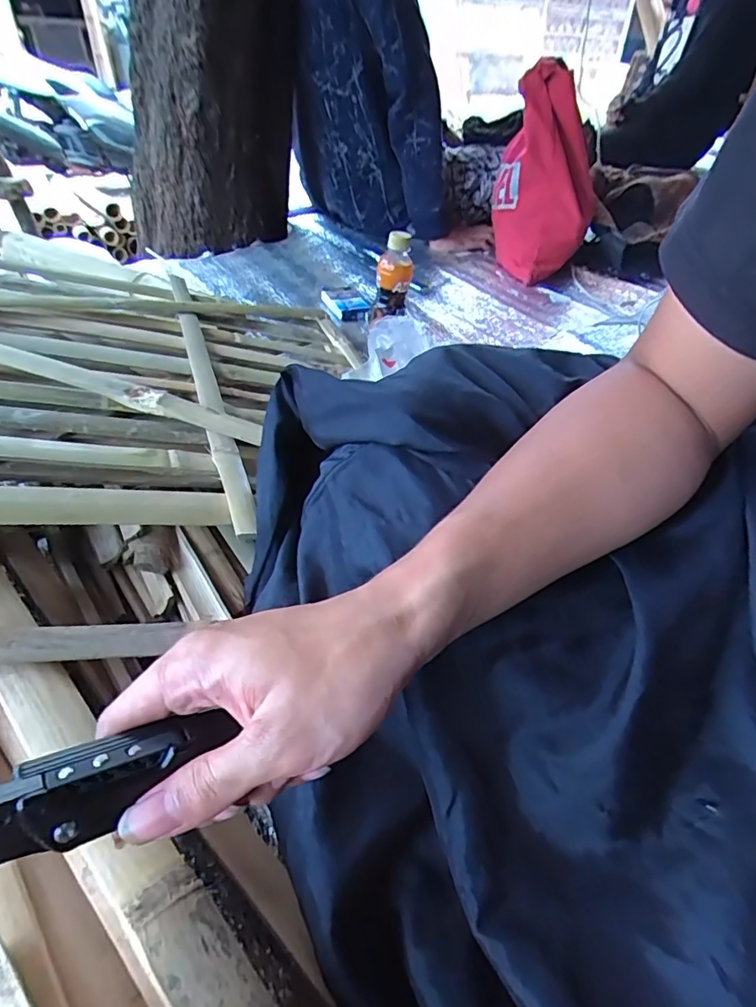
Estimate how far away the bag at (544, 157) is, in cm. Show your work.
Edge pixels: (544, 58), (544, 280)
True size: about 42.0 cm
Size in pixels = 280 - 58 = 222 px
Focal length: about 550 px
Distance from the camera = focal length * true size / size in pixels = 550 * 42.0 / 222 = 104.1 cm
